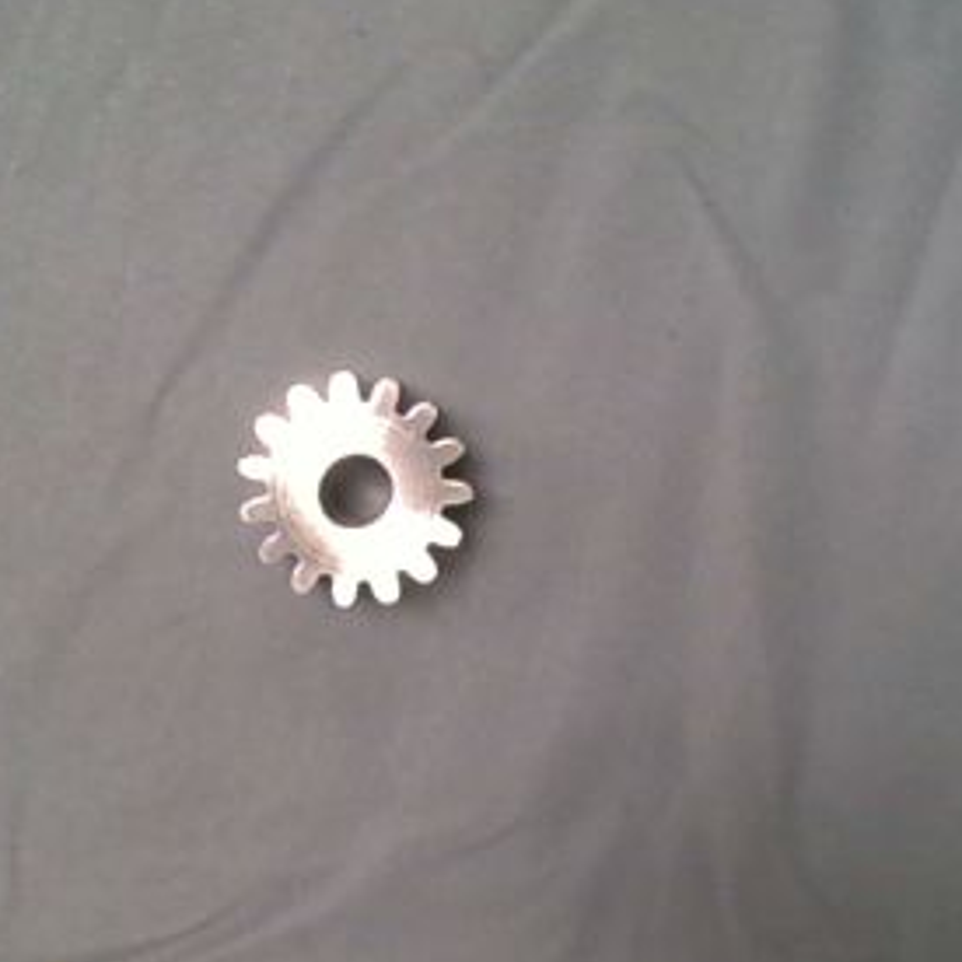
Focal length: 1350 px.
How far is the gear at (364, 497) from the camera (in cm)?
29.4
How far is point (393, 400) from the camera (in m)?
0.296
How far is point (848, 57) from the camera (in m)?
0.312
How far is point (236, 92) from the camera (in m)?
0.308
